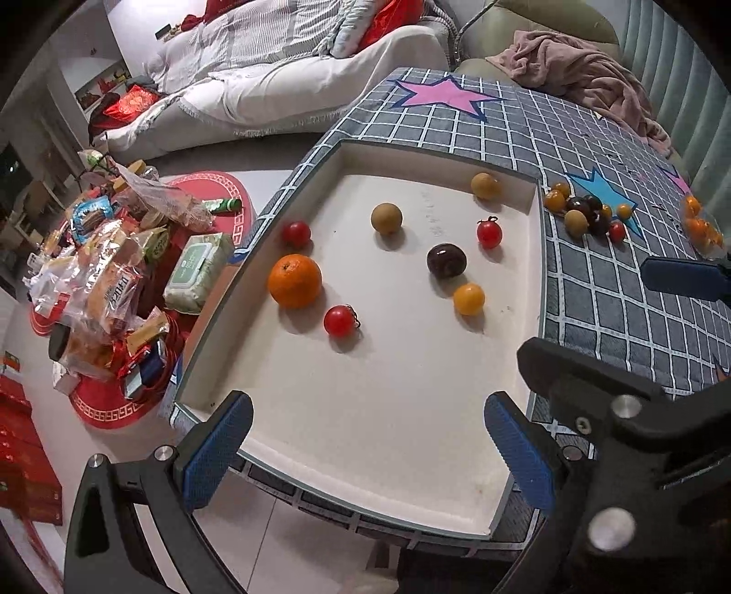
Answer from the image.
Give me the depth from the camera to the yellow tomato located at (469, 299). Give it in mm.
179 millimeters

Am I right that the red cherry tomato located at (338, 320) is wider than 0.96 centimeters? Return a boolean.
True

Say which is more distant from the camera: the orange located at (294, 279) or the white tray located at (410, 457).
The orange

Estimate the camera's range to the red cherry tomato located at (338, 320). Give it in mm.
180 millimeters

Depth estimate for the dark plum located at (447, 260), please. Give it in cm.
18.7 centimeters

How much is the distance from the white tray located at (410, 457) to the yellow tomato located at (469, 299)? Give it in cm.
10.8 centimeters

